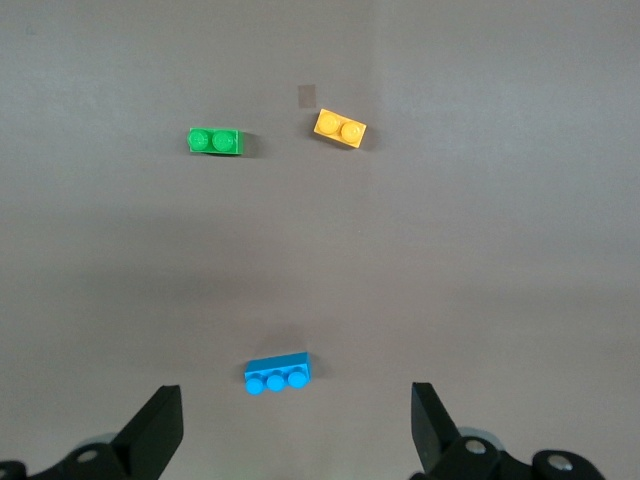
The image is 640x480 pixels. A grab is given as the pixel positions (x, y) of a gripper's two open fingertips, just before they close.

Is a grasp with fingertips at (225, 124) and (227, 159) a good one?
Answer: Yes

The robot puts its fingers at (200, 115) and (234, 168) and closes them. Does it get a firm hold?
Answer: Yes

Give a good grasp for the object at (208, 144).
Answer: [[218, 122], [218, 160]]

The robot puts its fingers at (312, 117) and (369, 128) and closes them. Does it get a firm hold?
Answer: Yes

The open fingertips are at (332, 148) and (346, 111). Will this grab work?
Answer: Yes

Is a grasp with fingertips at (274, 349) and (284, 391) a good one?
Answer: Yes

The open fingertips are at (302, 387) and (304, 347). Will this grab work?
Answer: Yes

